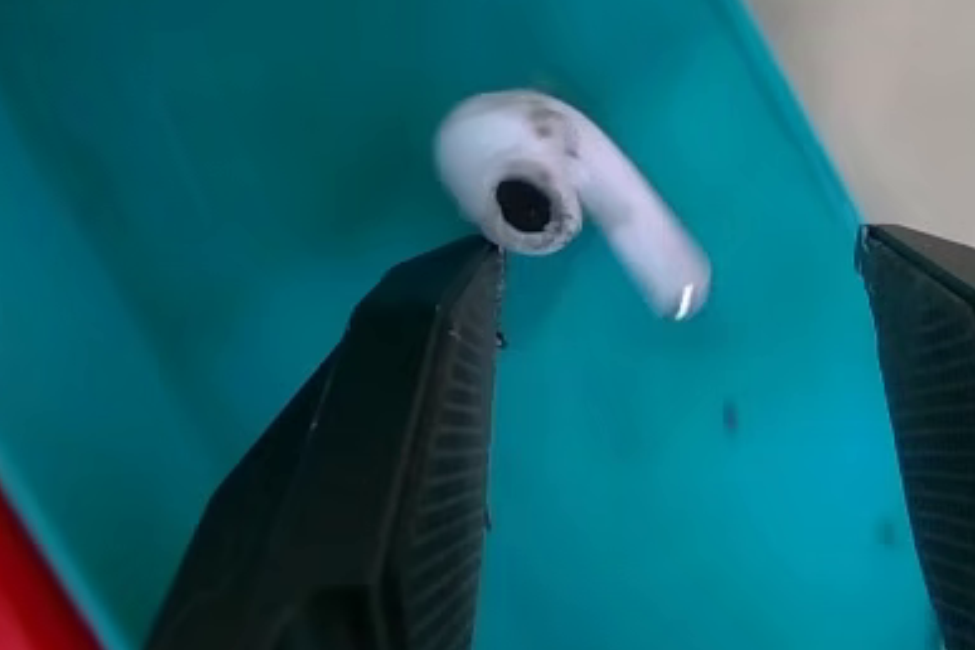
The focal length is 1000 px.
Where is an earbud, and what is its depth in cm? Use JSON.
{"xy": [565, 197], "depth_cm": 10.4}
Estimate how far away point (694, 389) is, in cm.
10.9
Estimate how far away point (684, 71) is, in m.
0.118
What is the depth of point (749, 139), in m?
0.119
